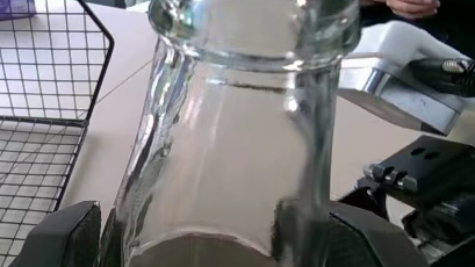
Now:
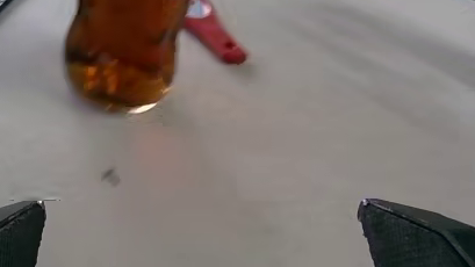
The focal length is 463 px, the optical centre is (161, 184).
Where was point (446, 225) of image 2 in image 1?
on the gripper
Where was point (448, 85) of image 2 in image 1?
out of view
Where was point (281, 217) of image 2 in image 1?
out of view
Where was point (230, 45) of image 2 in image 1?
out of view
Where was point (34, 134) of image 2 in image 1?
out of view
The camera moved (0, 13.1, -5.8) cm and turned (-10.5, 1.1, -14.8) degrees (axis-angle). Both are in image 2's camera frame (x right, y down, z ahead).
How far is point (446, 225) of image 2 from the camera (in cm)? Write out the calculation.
Match in image 1: it moves with the camera, so can't triangulate
Depth ≈ 7.7 cm
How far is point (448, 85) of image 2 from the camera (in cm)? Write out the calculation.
Match in image 1: out of view, so can't triangulate
Depth ≈ 30.2 cm
